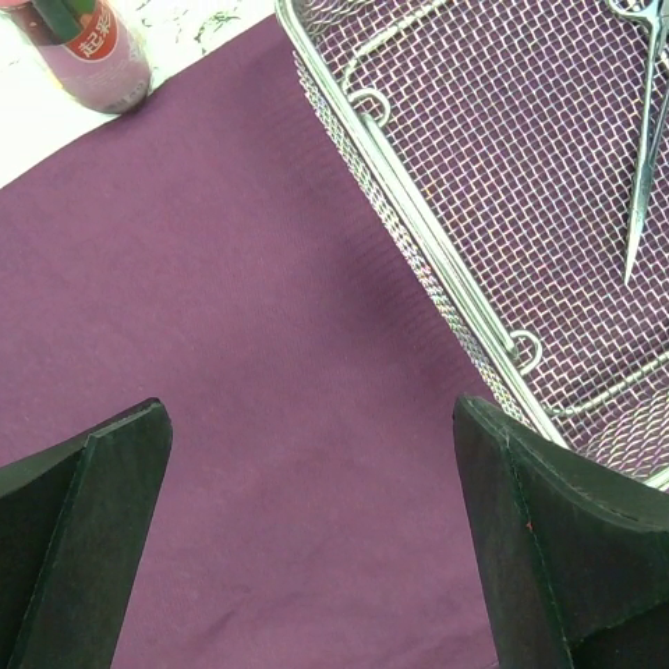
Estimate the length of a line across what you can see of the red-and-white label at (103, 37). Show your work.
Real size ≈ 1.4 cm
Edges: (85, 26), (115, 44)
Size in pixels = √((115 − 85)² + (44 − 26)²) = 35 px
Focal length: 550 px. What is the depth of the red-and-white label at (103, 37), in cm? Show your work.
Distance = focal length × real size / size in pixels = 550 × 1.4 / 35 = 22.0 cm
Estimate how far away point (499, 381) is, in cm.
22.7
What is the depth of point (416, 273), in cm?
25.4
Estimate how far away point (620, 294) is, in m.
0.271
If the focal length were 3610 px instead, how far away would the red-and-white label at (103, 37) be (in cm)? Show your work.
Distance = focal length × real size / size in pixels = 3610 × 1.4 / 35 = 144.4 cm
